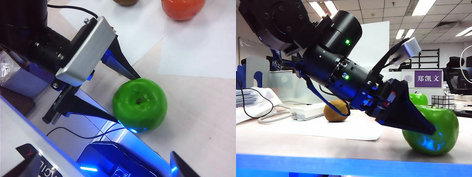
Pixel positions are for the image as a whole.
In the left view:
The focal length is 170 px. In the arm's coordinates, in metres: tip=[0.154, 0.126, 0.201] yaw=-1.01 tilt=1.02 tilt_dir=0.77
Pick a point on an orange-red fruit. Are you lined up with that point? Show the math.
Orange-red fruit: pixel (182, 8)
Going straight down, the gripper lands at: (153, 162)
Offset right in the picture ≈ 0.071 m
Offset up in the picture ≈ 0.240 m
Picture right, in the arm's axes = (cos(yaw), sin(yaw)) = (cos(-1.01), sin(-1.01)) = (0.532, -0.847)
Picture up, in the arm's axes = (-sin(yaw), cos(yaw)) = (0.847, 0.532)
Move = offset right × picture right + offset up × picture up = 0.071 × (0.532, -0.847) + 0.240 × (0.847, 0.532) = (0.241, 0.068) m
New position = tip + move = (0.154, 0.126) + (0.241, 0.068) = (0.395, 0.194) m
Distance to move = √(0.241² + 0.068²) = 0.250 m
Lined up (within 0.02 m)? 0.250 ≥ 0.02, so no
